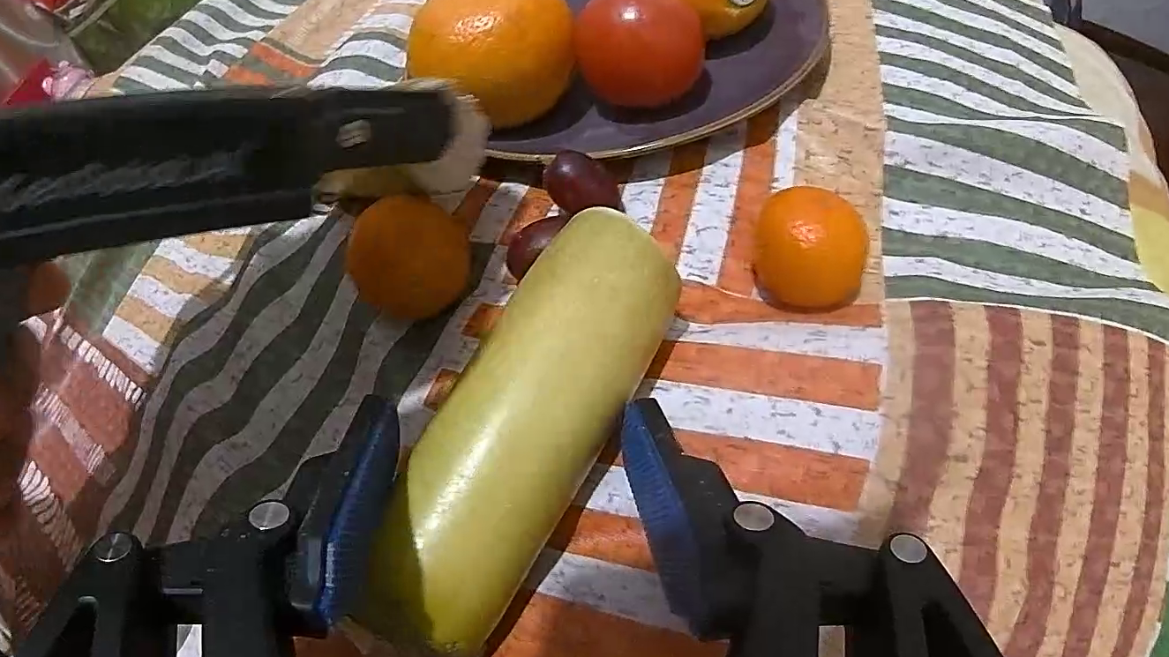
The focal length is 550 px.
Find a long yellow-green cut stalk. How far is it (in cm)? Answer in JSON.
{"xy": [500, 461], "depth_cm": 9.3}
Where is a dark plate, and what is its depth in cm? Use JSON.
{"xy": [765, 60], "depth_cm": 16.0}
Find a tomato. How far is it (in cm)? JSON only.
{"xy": [637, 35], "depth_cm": 14.9}
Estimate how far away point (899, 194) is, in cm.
13.2
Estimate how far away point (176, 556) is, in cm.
6.7
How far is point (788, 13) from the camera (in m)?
0.166
